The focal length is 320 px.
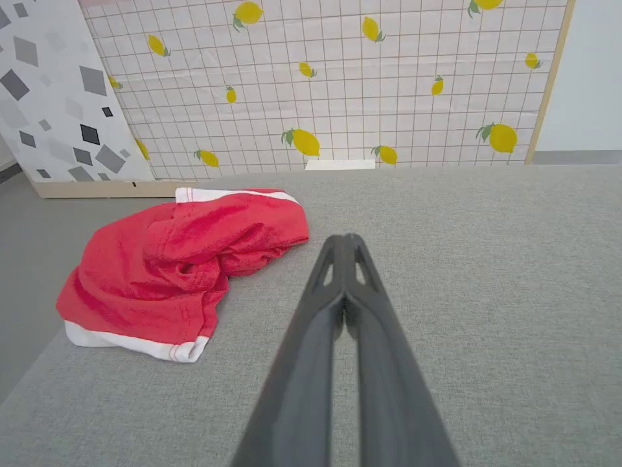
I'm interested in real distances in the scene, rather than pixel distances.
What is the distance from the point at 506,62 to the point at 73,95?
1.259 m

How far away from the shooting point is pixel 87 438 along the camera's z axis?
228mm

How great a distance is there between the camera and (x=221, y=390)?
0.234 meters

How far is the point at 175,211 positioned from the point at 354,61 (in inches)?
27.50

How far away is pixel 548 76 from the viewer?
747mm

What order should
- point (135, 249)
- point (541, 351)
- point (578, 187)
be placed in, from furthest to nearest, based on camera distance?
point (578, 187), point (135, 249), point (541, 351)

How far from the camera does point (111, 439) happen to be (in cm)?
22.4

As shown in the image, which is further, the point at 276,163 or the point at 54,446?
the point at 276,163

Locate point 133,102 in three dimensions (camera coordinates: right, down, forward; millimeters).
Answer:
(-545, -402, 980)

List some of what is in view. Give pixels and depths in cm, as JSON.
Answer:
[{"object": "grey-speckled panel", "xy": [28, 83], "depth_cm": 98.5}, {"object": "garment", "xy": [178, 266], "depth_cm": 28.2}]

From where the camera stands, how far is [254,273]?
1.038ft

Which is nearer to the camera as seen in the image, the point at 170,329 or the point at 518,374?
the point at 518,374

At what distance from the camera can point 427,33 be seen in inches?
29.21

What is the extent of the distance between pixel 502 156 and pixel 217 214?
0.910m

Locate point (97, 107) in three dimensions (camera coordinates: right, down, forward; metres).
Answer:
(-0.670, -0.395, 1.004)

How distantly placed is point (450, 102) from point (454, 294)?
0.751 metres

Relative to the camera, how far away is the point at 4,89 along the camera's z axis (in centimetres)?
101.1

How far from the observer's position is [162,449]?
0.699 ft
